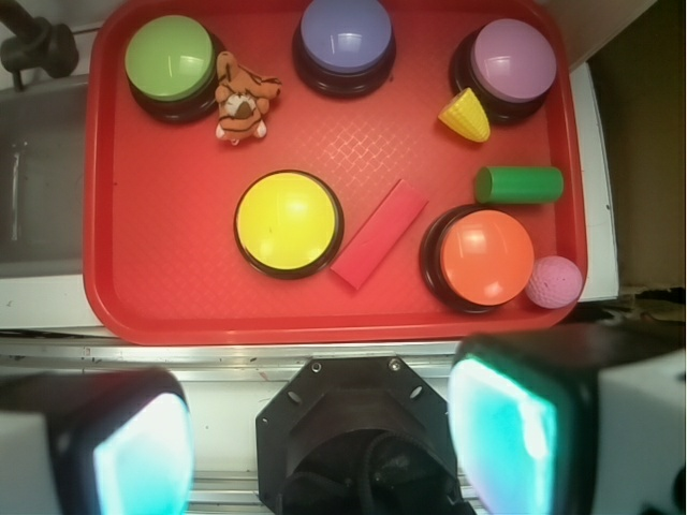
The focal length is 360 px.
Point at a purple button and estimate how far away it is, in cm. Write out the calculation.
Pixel: (513, 58)
Opposite edges: (476, 36), (550, 85)
Apparent span = sqrt((550 - 476)^2 + (85 - 36)^2) = 89 px
Actual span: about 7.0 cm
Depth = focal length * actual span / apparent span = 360 * 7.0 / 89 = 28.3 cm
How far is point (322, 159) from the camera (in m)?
0.295
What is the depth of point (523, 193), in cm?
27.0
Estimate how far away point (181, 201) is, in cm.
29.1
